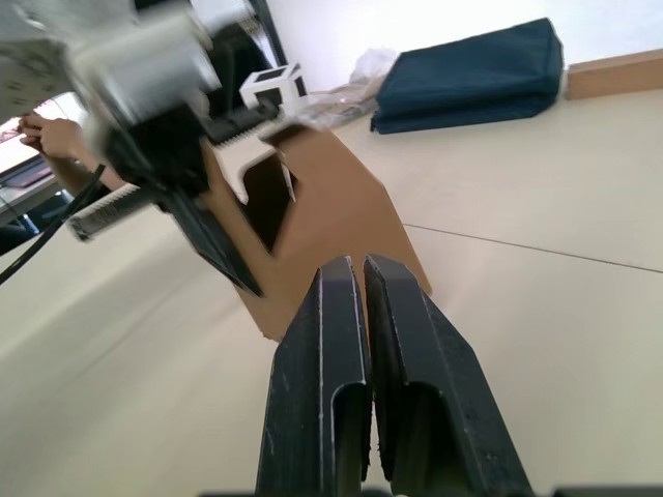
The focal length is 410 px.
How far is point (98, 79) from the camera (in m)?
0.13
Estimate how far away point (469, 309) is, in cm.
25.9
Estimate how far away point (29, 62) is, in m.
0.19
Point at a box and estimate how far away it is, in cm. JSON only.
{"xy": [339, 214], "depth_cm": 18.2}
